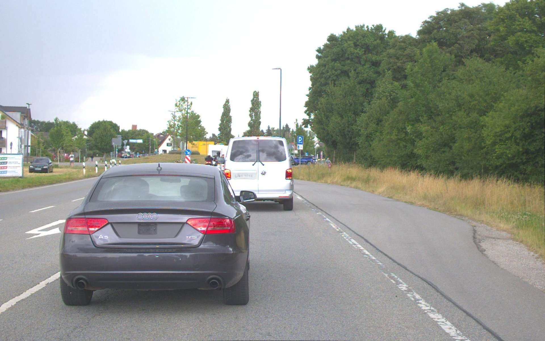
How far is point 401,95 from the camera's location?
6666 centimetres

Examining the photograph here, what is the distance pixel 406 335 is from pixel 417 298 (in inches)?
81.2

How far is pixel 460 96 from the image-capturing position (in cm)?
4789

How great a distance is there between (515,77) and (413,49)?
25.9m

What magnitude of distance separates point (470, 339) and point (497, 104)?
36.1 m

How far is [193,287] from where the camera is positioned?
852 centimetres

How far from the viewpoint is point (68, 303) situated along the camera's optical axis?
372 inches

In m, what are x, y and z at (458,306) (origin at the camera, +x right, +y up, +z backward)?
(1.90, -1.41, -9.86)

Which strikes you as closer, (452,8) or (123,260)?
(123,260)

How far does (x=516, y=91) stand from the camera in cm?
4264

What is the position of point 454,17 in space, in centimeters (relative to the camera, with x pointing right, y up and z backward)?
(1388, 1120, -7353)

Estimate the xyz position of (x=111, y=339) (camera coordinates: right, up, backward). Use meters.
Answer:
(-1.31, -1.40, -7.97)

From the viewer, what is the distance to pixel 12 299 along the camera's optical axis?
1015 centimetres

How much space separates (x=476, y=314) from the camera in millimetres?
9283

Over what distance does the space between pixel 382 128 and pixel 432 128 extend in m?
14.1

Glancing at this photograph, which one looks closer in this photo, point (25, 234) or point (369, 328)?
point (369, 328)

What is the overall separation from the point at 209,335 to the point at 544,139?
106 ft

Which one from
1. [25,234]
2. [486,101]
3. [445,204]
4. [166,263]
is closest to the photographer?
[166,263]

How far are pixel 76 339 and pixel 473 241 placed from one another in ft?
36.5

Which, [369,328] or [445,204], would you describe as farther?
[445,204]

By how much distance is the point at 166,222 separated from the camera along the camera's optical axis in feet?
28.1

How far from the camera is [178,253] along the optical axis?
8603 millimetres

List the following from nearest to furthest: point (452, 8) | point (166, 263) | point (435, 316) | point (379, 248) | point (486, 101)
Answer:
1. point (166, 263)
2. point (435, 316)
3. point (379, 248)
4. point (486, 101)
5. point (452, 8)
